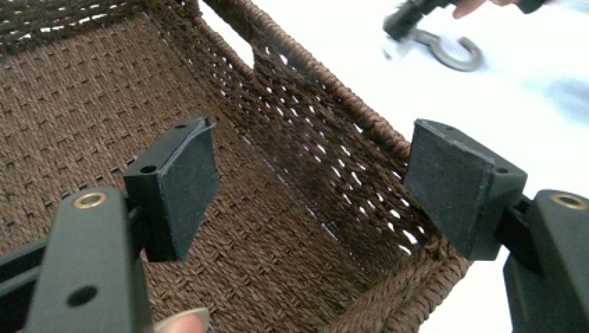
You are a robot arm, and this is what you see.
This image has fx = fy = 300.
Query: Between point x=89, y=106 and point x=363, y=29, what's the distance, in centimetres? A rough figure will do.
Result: approximately 30 cm
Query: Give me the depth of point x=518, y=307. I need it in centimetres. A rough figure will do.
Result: approximately 7 cm
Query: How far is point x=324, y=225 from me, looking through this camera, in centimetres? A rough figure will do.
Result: approximately 22 cm
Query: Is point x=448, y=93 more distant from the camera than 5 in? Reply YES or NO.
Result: YES
